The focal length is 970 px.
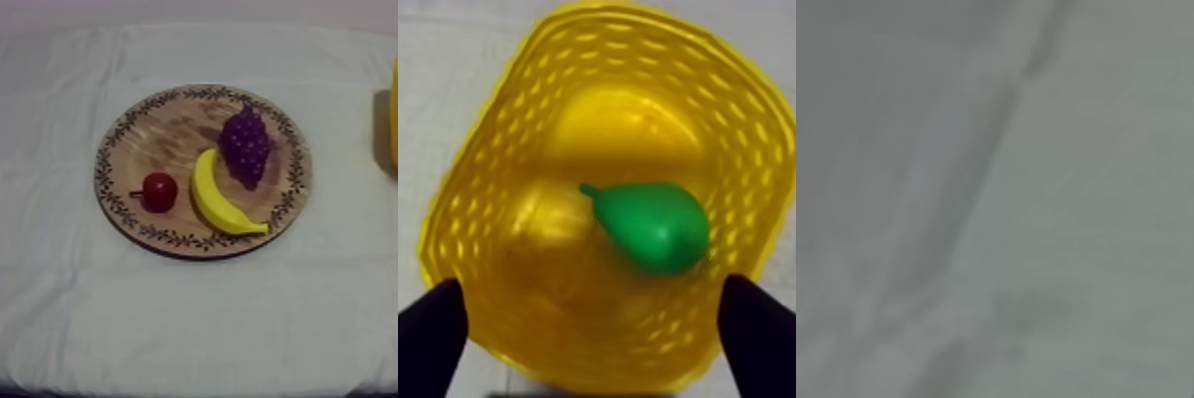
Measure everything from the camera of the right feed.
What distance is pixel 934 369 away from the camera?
1.156 feet

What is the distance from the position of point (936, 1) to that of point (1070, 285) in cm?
22.2

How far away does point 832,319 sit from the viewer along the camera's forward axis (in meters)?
0.366

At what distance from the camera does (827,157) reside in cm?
43.6

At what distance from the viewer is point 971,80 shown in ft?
1.613

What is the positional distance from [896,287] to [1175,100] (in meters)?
0.196

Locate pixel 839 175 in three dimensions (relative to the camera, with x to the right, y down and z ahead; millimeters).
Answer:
(-70, -11, 429)

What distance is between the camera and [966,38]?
521 mm

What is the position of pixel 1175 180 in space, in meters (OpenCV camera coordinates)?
(0.085, -0.009, 0.450)

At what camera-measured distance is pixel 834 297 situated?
1.232 feet

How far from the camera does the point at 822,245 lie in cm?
39.7

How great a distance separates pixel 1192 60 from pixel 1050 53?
0.081 m

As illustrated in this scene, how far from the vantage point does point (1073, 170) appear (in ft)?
1.466

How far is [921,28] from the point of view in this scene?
1.715 ft

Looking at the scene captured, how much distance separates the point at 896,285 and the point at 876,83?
135 mm

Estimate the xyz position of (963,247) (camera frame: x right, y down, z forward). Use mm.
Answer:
(-13, 20, 404)
